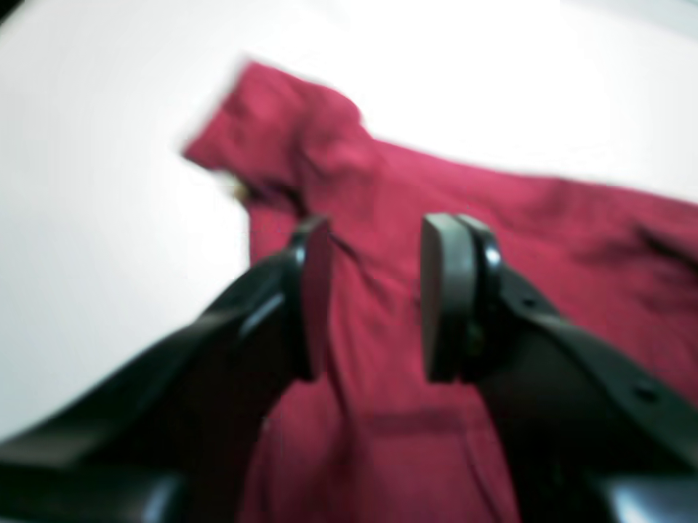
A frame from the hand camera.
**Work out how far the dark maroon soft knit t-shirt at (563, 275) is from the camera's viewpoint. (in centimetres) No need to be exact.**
24cm

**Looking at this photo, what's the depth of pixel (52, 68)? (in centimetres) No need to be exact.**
32cm

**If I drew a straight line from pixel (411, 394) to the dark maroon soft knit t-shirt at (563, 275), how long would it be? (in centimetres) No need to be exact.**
13cm

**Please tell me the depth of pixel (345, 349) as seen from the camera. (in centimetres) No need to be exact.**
22cm

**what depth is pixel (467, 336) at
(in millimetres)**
90mm

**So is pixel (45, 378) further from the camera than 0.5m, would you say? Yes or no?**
no

